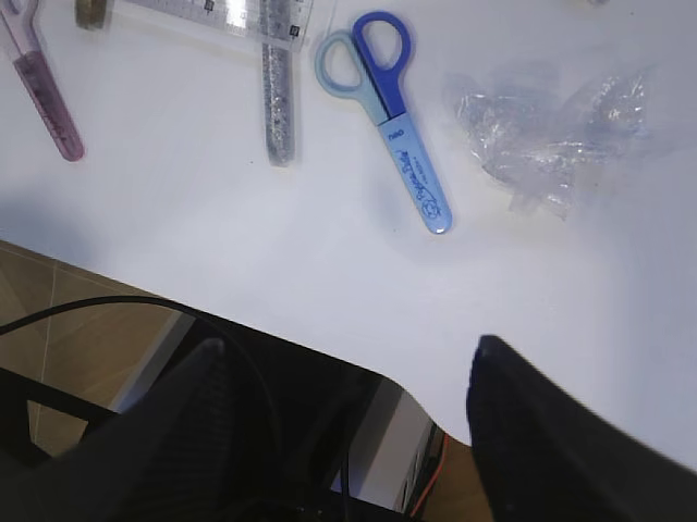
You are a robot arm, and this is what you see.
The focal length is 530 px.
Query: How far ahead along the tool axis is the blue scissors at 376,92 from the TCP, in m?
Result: 0.195 meters along the approach axis.
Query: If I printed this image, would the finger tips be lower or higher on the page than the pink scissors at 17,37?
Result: The finger tips are lower in the image.
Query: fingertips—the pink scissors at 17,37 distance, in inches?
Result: 13.0 inches, roughly.
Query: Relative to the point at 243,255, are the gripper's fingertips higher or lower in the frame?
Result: In the frame, the gripper's fingertips appear lower than the point at 243,255.
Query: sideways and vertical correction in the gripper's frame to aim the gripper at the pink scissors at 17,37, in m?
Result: The alignment correction needed for the pink scissors at 17,37 in the gripper's frame is 0.197 meters to the left and 0.050 meters up.
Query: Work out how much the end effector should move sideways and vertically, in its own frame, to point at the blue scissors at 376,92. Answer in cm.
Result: Aligning the claw with the blue scissors at 376,92 in gripper coordinates takes 2.0 centimeters to the right and 2.6 centimeters up.
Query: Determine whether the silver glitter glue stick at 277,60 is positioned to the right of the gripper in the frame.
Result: nope
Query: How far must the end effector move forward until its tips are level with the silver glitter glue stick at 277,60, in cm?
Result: Approximately 20.9 centimeters.
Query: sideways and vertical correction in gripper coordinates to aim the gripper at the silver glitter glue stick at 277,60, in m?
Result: It's 0.033 meters to the left and 0.042 meters up.
